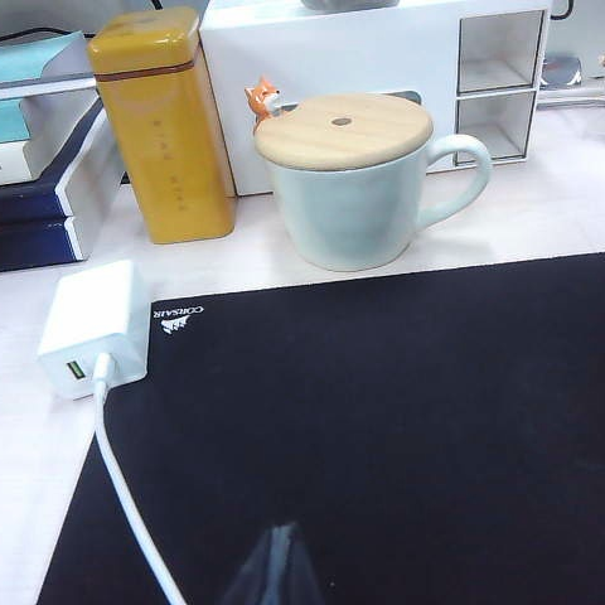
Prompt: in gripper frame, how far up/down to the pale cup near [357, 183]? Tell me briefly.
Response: Move the gripper 1.0 inches down.

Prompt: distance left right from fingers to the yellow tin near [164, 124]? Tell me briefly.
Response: It's 3.9 inches to the left.

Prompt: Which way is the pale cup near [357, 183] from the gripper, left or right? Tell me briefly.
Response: The answer is right.

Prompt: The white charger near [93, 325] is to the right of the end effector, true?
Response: No.

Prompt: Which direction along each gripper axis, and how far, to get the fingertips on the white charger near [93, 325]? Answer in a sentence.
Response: It's 4.5 inches to the left, 3.1 inches down and 6.9 inches forward.

